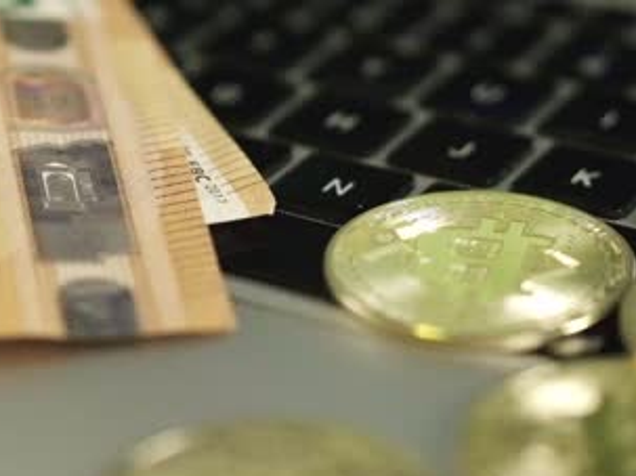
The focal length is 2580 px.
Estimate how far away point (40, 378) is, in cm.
27.5
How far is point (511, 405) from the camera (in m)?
0.265
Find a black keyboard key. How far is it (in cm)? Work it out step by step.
Position in the image: (462, 154)
Endpoints: (395, 152), (525, 154)
Size in the image = sqrt((525 - 395)^2 + (154 - 152)^2) = 130 px
Actual size: about 1.6 cm
Depth = focal length * actual size / size in the image = 2580 * 1.6 / 130 = 31.8 cm
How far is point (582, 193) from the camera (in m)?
0.306
